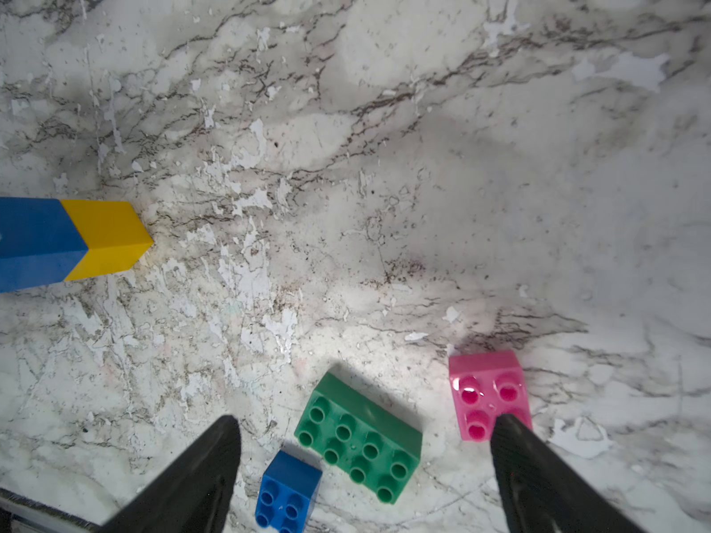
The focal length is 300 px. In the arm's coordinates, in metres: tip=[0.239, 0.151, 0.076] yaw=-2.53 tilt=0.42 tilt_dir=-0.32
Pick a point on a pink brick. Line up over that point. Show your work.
Pink brick: at (487, 378)
Where the gripper would land: (393, 347)
Offset right in the image: about 0.046 m
Offset up in the image: about -0.001 m
Image right, in the arm's axes = (cos(yaw), sin(yaw)) = (cos(-2.53), sin(-2.53)) = (-0.819, -0.574)
Image up, in the arm's axes = (-sin(yaw), cos(yaw)) = (0.574, -0.819)
Move = offset right * image right + offset up * image up = 0.046 * (-0.819, -0.574) + (-0.001) * (0.574, -0.819) = (-0.038, -0.026) m
New position = tip + move = (0.239, 0.151) + (-0.038, -0.026) = (0.201, 0.125) m
Distance to move = sqrt((-0.038)^2 + (-0.026)^2) = 0.046 m
Already lined up (within 0.02 m)? 0.046 >= 0.02, so no
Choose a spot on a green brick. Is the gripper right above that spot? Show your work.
Green brick: at (360, 437)
Where the gripper would land: (393, 347)
Offset right in the image: about -0.013 m
Offset up in the image: about -0.041 m
Image right, in the arm's axes = (cos(yaw), sin(yaw)) = (cos(-2.53), sin(-2.53)) = (-0.819, -0.574)
Image up, in the arm's axes = (-sin(yaw), cos(yaw)) = (0.574, -0.819)
Move = offset right * image right + offset up * image up = -0.013 * (-0.819, -0.574) + (-0.041) * (0.574, -0.819) = (-0.013, 0.041) m
New position = tip + move = (0.239, 0.151) + (-0.013, 0.041) = (0.226, 0.192) m
Distance to move = sqrt((-0.013)^2 + 0.041^2) = 0.043 m
Lined up (within 0.02 m)? 0.043 >= 0.02, so no
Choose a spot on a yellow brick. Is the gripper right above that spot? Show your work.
Yellow brick: at (108, 224)
Where the gripper would land: (393, 347)
Offset right in the image: about -0.169 m
Offset up in the image: about 0.061 m
Image right, in the arm's axes = (cos(yaw), sin(yaw)) = (cos(-2.53), sin(-2.53)) = (-0.819, -0.574)
Image up, in the arm's axes = (-sin(yaw), cos(yaw)) = (0.574, -0.819)
Move = offset right * image right + offset up * image up = -0.169 * (-0.819, -0.574) + 0.061 * (0.574, -0.819) = (0.173, 0.047) m
New position = tip + move = (0.239, 0.151) + (0.173, 0.047) = (0.412, 0.198) m
Distance to move = sqrt(0.173^2 + 0.047^2) = 0.179 m
Lined up (within 0.02 m)? 0.179 >= 0.02, so no
